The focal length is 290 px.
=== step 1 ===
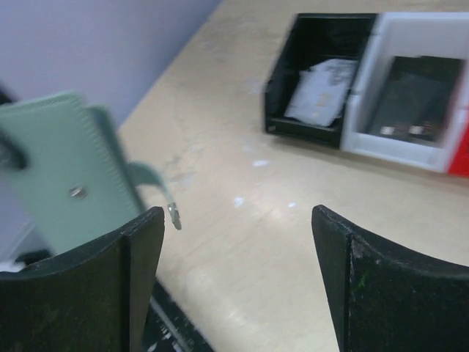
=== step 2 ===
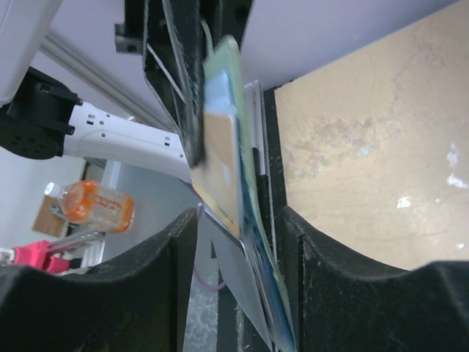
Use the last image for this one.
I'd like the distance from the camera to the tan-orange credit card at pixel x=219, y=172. About 5.3 inches
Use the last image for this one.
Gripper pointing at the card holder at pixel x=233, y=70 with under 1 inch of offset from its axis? Nope
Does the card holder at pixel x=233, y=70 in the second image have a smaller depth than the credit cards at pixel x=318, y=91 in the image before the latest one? Yep
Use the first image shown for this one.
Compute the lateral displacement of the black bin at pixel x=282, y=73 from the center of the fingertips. 2.6 inches right
